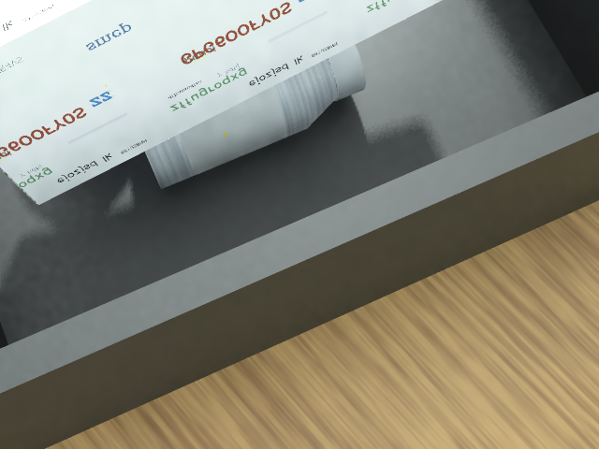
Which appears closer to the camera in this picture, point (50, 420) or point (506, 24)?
point (50, 420)

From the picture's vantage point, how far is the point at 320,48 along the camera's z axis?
0.294 metres

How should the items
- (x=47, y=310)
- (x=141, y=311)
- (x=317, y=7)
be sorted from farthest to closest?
1. (x=47, y=310)
2. (x=317, y=7)
3. (x=141, y=311)

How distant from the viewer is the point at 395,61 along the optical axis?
0.395 metres

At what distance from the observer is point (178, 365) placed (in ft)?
1.005

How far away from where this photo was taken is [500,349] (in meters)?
0.358

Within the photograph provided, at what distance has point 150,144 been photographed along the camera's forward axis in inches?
11.75

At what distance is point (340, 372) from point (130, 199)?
118mm

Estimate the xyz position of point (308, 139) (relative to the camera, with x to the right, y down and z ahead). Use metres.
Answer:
(0.004, -0.038, 0.383)

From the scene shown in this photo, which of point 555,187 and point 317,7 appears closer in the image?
point 317,7

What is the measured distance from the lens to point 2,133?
26.8cm

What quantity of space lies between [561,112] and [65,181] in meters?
0.166

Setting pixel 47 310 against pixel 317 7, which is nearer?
pixel 317 7

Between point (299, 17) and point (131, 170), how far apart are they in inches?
5.17

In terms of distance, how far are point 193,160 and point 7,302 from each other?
0.100 meters

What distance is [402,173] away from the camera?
0.378 m

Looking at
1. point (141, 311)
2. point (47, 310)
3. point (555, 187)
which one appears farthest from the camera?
point (47, 310)

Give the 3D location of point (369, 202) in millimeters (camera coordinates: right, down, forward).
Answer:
(20, -6, 251)

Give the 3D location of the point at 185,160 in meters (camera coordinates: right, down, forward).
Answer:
(-0.046, -0.026, 0.347)

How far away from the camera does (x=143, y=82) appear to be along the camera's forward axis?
10.81 inches

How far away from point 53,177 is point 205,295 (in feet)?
0.277

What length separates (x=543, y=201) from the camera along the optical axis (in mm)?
323
